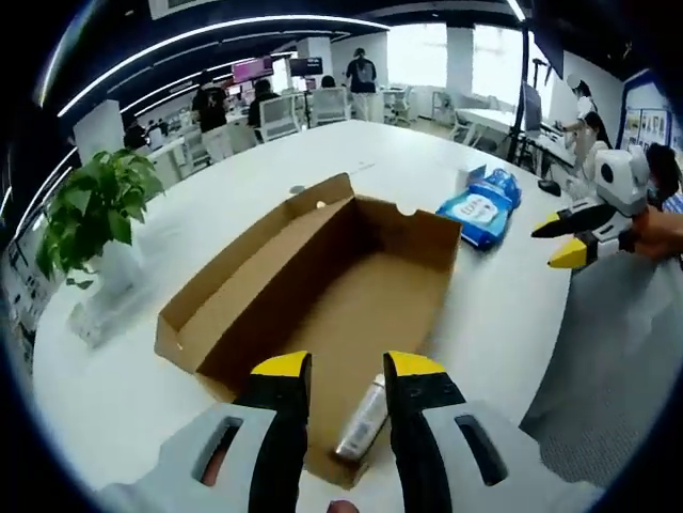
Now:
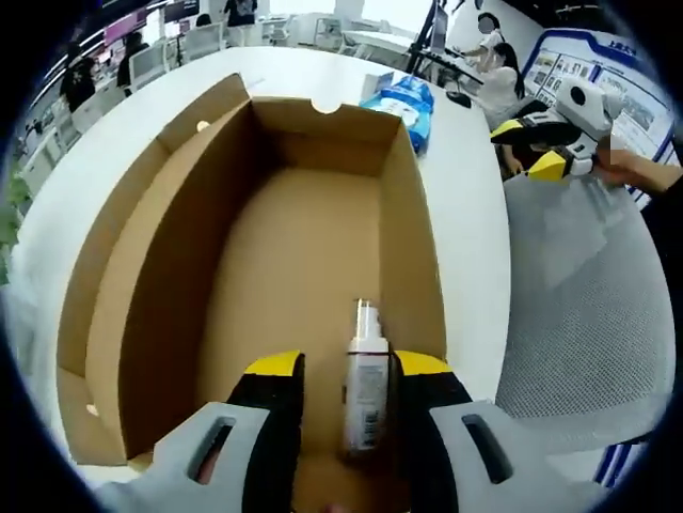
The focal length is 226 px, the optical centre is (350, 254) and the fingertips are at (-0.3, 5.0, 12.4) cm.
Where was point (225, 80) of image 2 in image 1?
[338, 176]
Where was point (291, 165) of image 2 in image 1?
[381, 249]
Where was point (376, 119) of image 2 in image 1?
[441, 224]
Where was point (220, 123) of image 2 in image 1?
[331, 211]
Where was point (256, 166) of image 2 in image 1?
[355, 244]
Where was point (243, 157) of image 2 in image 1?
[346, 237]
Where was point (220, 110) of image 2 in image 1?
[333, 197]
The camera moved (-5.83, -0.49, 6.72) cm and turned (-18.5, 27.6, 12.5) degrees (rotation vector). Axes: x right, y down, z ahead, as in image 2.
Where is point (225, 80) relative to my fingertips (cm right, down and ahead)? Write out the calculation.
In image 1: (338, 176)
Lens distortion: too large to triangulate
Depth by eye ≈ 14.8 cm
Right of the camera ≈ -12.4 cm
Down from the camera ≈ -17.3 cm
Offset = (right, down, depth) − fingertips = (-12.4, -17.3, 14.8) − (-0.3, 5.0, 12.4) = (-12.1, -22.3, 2.4) cm
Between the fingers? no
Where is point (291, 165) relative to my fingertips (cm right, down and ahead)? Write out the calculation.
In image 1: (381, 249)
Lens distortion: too large to triangulate
Depth by eye ≈ 23.7 cm
Right of the camera ≈ -6.6 cm
Down from the camera ≈ -10.1 cm
Offset = (right, down, depth) − fingertips = (-6.6, -10.1, 23.7) − (-0.3, 5.0, 12.4) = (-6.3, -15.1, 11.3) cm
Between the fingers? no
